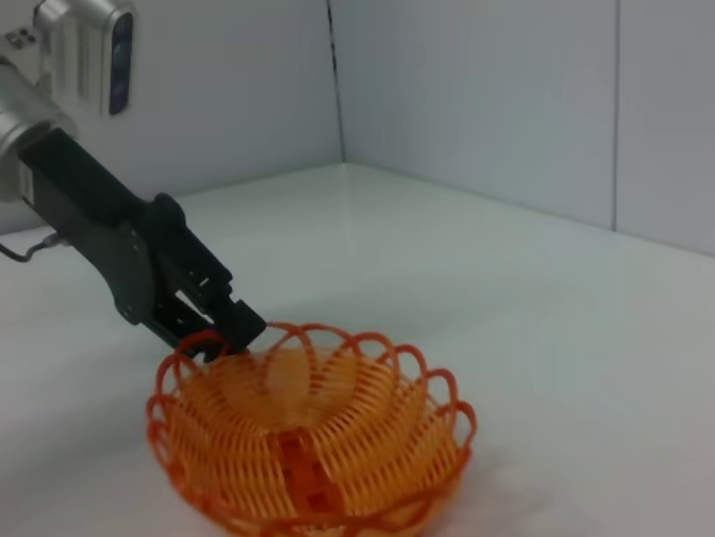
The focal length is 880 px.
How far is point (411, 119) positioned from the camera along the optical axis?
875mm

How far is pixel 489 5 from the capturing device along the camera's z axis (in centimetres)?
73.6

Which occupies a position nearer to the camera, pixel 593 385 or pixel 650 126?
pixel 593 385

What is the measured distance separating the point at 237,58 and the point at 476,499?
2.175 ft

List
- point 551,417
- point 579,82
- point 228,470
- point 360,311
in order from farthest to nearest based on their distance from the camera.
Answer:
point 579,82, point 360,311, point 551,417, point 228,470

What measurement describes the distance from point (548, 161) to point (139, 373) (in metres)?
0.383

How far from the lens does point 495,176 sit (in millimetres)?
783

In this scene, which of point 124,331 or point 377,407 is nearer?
point 377,407

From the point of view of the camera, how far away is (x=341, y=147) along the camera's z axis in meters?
1.006

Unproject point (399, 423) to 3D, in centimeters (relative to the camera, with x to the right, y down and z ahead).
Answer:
(1.8, 6.7, 38.2)

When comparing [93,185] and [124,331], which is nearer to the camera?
[93,185]

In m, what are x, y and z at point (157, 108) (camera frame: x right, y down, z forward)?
(-0.202, -0.162, 0.886)

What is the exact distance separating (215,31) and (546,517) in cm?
68.4

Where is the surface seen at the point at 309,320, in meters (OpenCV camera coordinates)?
(-0.031, 0.033, 0.559)

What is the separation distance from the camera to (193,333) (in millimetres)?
434

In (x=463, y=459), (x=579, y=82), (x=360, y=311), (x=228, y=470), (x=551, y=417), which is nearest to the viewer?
(x=463, y=459)

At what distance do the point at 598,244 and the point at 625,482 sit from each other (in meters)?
0.316

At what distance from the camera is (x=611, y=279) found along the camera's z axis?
0.582 m

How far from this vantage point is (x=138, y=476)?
1.300 feet

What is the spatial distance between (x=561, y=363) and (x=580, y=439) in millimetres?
78

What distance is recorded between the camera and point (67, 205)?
0.403 m

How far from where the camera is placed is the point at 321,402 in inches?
16.52

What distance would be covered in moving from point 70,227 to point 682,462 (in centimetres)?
29.2
